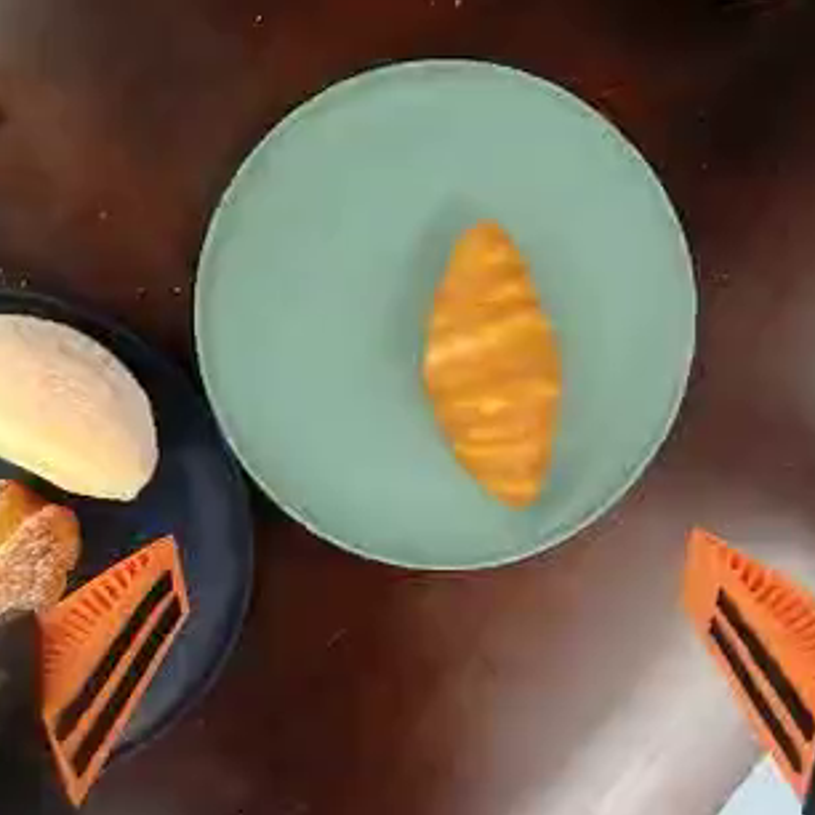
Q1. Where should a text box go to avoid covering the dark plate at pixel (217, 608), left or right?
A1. Right

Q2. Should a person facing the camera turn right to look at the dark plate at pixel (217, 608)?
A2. Yes

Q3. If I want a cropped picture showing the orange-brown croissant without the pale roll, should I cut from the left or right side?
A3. Left

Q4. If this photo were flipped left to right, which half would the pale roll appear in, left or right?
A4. Right

